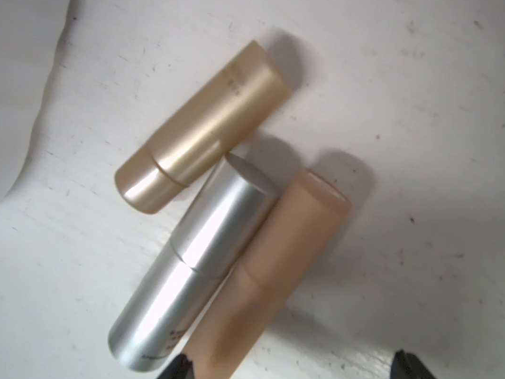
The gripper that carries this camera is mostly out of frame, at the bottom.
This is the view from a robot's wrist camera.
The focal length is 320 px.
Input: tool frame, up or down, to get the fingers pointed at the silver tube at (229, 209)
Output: up
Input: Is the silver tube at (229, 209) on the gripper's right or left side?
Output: left
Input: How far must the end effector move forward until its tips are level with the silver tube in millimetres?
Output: 23 mm
